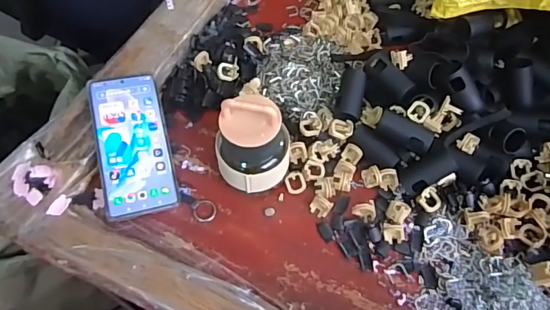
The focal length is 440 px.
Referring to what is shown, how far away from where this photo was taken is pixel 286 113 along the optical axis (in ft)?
1.769

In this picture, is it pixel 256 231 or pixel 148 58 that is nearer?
pixel 256 231

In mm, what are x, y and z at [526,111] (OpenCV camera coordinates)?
(309, -53, 522)

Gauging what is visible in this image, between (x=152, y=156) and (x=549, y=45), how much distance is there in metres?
0.497

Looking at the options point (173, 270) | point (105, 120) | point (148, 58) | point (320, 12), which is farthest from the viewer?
point (320, 12)

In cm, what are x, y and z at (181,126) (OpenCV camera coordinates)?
(-11.5, -3.7, 55.3)

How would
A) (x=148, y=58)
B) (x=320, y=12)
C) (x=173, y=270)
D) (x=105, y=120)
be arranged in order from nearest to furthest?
(x=173, y=270)
(x=105, y=120)
(x=148, y=58)
(x=320, y=12)

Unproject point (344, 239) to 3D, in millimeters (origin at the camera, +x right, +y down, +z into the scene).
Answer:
(76, 90, 481)

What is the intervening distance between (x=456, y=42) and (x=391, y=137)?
15.6 centimetres

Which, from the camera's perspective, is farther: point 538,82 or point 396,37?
point 396,37

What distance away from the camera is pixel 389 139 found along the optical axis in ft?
1.591

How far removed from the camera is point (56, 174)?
0.501 meters

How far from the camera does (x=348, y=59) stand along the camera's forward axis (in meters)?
0.569

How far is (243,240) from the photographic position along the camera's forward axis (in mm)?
481

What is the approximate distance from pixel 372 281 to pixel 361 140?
15.4cm

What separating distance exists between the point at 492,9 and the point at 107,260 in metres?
0.527

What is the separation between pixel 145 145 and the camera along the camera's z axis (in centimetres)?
50.5

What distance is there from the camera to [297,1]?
0.651 m

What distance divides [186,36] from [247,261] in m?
0.301

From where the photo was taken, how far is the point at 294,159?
51.6 centimetres

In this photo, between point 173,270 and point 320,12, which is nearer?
point 173,270

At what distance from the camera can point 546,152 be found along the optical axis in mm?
487

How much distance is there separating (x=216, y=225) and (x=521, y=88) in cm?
39.4
